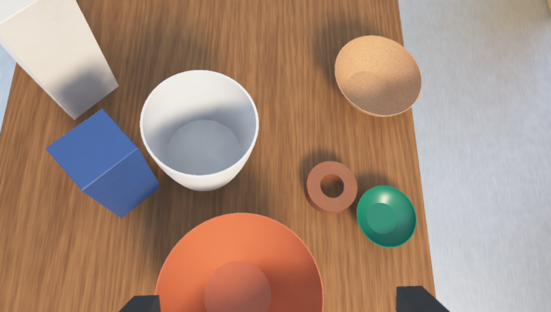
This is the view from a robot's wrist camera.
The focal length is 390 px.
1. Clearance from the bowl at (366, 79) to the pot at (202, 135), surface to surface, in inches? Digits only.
5
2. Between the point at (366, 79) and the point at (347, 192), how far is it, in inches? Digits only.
7
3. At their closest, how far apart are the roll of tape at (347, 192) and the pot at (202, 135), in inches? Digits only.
3
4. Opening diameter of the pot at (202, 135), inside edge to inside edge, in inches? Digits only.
5
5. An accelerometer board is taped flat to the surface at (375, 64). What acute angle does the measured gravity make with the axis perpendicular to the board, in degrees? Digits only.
51
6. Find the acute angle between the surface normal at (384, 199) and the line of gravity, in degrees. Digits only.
32
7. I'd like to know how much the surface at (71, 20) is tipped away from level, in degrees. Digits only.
90
